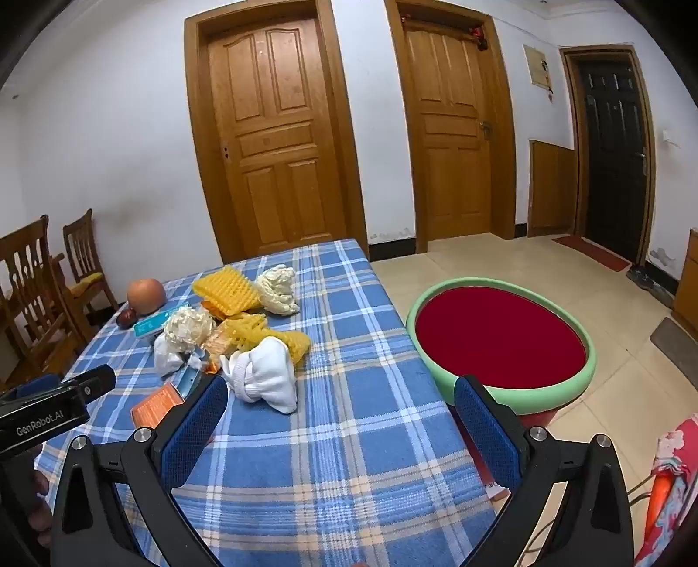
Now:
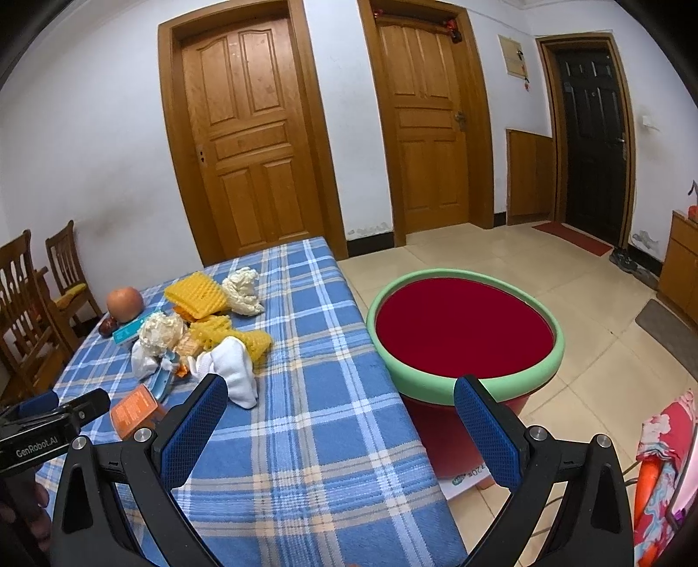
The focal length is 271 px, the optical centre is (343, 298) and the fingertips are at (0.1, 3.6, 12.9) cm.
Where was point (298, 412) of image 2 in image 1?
[342, 419]
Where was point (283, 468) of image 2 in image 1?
[328, 478]
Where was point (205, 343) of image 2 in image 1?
[239, 342]
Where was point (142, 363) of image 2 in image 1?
[166, 359]
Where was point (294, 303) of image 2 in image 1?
[331, 305]
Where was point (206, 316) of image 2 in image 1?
[237, 314]
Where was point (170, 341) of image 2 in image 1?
[198, 337]
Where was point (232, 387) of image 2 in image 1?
[271, 391]
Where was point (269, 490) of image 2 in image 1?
[312, 501]
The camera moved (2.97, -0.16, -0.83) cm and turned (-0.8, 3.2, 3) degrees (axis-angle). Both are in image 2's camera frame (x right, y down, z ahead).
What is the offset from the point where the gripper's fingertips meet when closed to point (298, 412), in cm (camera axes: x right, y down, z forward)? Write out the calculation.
Match in image 1: (342, 419)
Lens distortion: too large to triangulate
Depth by eye ≈ 20.1 cm
Right of the camera ≈ -3.6 cm
Down from the camera ≈ 9.2 cm
Offset = (right, down, depth) − fingertips = (-3.6, 9.2, 20.1) − (0.1, 3.6, 12.9) = (-3.7, 5.6, 7.2) cm
Between the fingers? no
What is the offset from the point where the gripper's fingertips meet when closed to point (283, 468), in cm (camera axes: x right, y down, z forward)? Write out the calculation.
Match in image 1: (328, 478)
Lens distortion: too large to triangulate
Depth by eye ≈ 15.8 cm
Right of the camera ≈ -4.1 cm
Down from the camera ≈ 11.9 cm
Offset = (right, down, depth) − fingertips = (-4.1, 11.9, 15.8) − (0.1, 3.6, 12.9) = (-4.2, 8.3, 2.9) cm
Between the fingers? no
